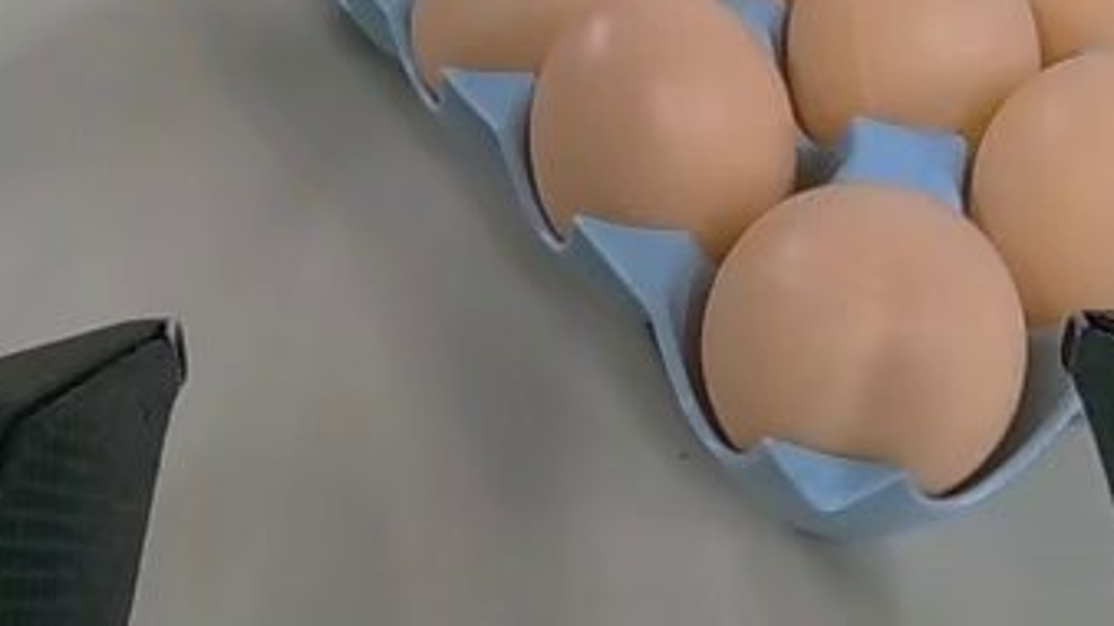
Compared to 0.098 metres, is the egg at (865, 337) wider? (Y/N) N.
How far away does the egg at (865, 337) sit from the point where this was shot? About 15.3 centimetres.
